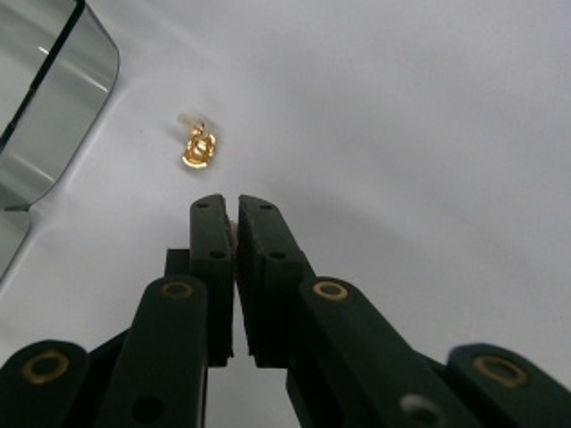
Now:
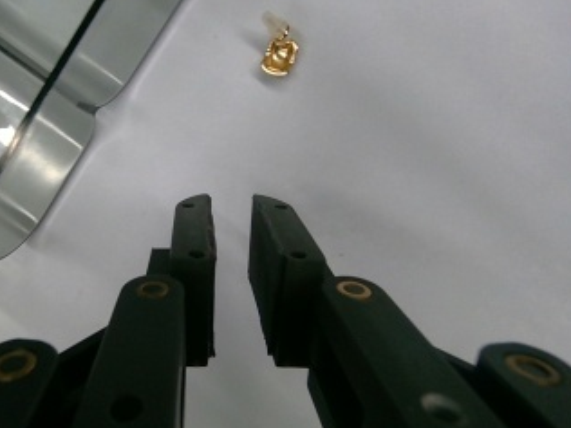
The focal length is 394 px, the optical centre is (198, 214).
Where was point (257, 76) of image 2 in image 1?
[181, 166]
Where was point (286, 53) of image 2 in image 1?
[205, 146]
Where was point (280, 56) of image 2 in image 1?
[200, 149]
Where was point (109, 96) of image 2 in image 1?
[43, 191]
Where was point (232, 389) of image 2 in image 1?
out of view
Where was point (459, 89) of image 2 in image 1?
[366, 171]
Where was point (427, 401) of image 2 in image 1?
on the gripper
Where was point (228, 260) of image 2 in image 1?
hidden
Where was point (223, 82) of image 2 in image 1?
[150, 172]
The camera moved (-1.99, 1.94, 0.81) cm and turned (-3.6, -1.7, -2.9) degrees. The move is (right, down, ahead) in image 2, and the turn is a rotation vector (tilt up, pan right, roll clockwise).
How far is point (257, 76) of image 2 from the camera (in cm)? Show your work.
In image 1: (181, 166)
Lens distortion: small
With the camera's turn undone = (181, 166) rotated by (3.6, 1.7, 2.9) degrees = (196, 140)
Parallax in y = 140 - 76 = 64 px
Pixels from centre = 140 - 214 = -74 px
Depth = (focal length · move down - pixels from centre · move ahead) / parallax = (394 · 1.94 - (-74) · 0.81) / 64 = (764.36 - (-59.94)) / 64 = 824.3 / 64 = 12.9 cm
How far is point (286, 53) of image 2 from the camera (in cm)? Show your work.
In image 1: (205, 146)
Lens distortion: small
With the camera's turn undone = (205, 146) rotated by (3.6, 1.7, 2.9) degrees = (221, 121)
Parallax in y = 121 - 53 = 68 px
Pixels from centre = 121 - 214 = -93 px
Depth = (focal length · move down - pixels from centre · move ahead) / parallax = (394 · 1.94 - (-93) · 0.81) / 68 = (764.36 - (-75.33)) / 68 = 839.69 / 68 = 12.3 cm
